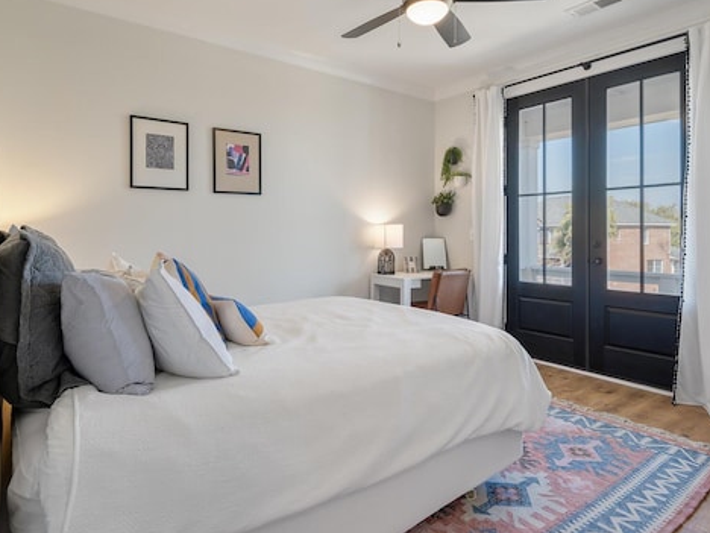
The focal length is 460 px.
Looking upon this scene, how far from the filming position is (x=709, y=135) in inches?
121

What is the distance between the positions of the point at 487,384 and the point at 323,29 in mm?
2876

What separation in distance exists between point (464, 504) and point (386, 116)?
364 centimetres

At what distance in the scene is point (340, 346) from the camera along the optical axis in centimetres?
179

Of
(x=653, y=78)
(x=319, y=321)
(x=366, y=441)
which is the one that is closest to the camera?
(x=366, y=441)

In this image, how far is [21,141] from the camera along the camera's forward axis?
2.73 m

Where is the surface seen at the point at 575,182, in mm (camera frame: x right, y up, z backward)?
(1840, 702, -3866)

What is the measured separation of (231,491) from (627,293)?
3.44m

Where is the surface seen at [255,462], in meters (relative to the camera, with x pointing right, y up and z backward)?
(-0.27, -0.53, -1.25)

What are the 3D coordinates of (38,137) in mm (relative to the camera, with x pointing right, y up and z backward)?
(-1976, 806, -2781)

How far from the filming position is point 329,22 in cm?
332

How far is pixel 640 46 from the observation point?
3447 mm

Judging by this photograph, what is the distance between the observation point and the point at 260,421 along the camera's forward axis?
1293 mm

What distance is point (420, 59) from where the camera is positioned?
4062 millimetres

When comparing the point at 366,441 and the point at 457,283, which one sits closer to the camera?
the point at 366,441

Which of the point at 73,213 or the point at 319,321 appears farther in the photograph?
the point at 73,213

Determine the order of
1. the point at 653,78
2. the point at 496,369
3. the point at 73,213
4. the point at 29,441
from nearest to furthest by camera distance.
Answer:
the point at 29,441 < the point at 496,369 < the point at 73,213 < the point at 653,78

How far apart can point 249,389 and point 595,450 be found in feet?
6.75

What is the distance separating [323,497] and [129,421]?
60 cm

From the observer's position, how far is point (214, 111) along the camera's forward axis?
137 inches

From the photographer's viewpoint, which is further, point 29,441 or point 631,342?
point 631,342

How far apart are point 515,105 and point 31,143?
3904 millimetres

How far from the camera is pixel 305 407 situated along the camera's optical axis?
1.38m
